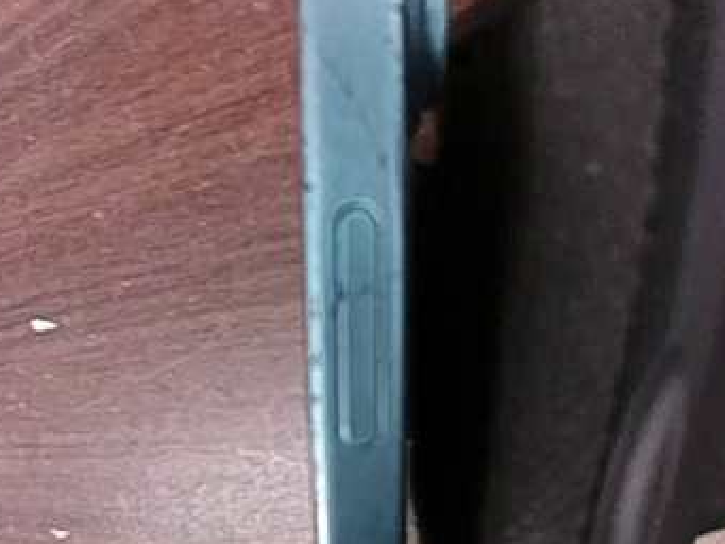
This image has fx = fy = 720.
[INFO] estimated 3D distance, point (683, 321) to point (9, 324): 18.9 cm
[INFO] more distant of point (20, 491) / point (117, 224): point (20, 491)
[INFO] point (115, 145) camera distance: 16.2 cm
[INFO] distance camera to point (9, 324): 18.4 cm
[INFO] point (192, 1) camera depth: 14.9 cm
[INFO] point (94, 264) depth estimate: 16.9 cm
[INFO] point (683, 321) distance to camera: 3.4 cm
